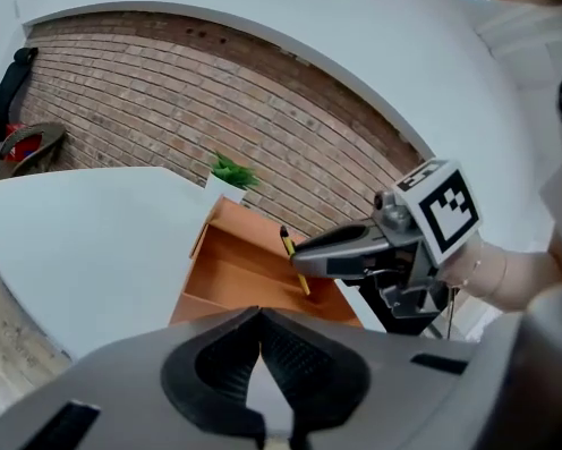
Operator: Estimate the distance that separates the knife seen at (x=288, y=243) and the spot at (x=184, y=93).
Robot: 836 mm
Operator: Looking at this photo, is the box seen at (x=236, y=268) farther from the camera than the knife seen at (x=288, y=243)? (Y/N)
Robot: Y
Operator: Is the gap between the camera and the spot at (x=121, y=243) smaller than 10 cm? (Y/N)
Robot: N
